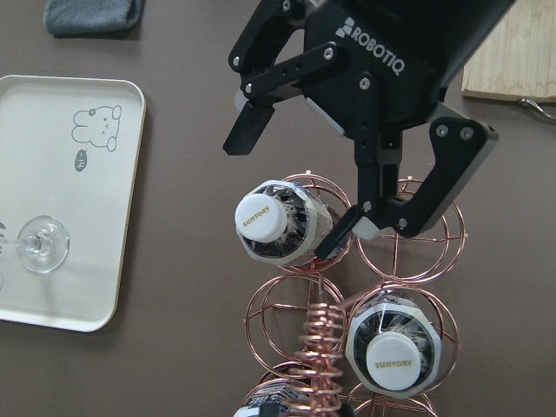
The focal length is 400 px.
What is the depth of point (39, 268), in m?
0.491
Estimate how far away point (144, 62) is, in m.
0.513
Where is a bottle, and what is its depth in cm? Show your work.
Position in the image: (393, 345)
Edges: (363, 306), (422, 389)
Size in pixels = sqrt((422 - 363)^2 + (389 - 306)^2) = 102 px
Physical size: about 7.1 cm
Depth = focal length * physical size / size in pixels = 400 * 7.1 / 102 = 27.8 cm
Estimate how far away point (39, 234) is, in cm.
49.5
